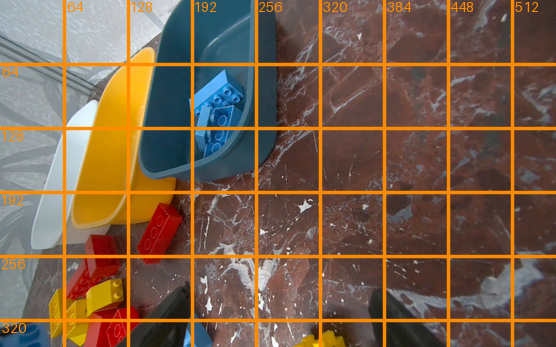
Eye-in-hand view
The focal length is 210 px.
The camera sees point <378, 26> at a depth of 20.4cm.
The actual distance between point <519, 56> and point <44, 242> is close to 64.2cm.
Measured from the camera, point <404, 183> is 15.9cm away.
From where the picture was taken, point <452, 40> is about 16.8cm away.
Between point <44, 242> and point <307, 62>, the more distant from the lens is point <44, 242>.
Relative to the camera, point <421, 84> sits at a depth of 17.1cm.
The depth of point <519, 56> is 14.4cm.
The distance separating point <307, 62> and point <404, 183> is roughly 15.6cm.
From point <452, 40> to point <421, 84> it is 3.8cm.
